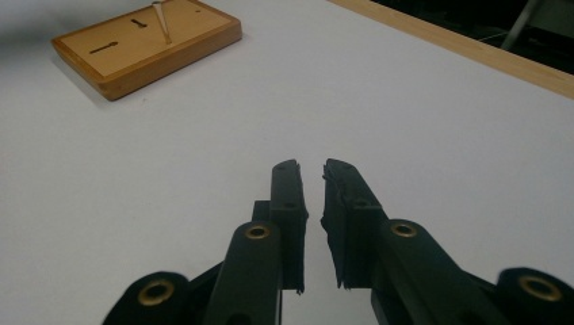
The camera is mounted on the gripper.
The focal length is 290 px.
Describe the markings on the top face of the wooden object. It has dark, narrow slot-shaped marks on its top face.
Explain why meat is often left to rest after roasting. Resting helps the meat hold on to its juices when it is cut.
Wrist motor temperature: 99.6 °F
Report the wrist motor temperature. 99.6 °F
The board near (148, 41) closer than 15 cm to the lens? No.
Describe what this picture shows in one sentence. A dark two-fingered gripper reaches over a white tabletop with a wooden board near the far left.
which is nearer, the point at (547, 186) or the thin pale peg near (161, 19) The point at (547, 186).
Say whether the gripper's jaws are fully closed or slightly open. Slightly open
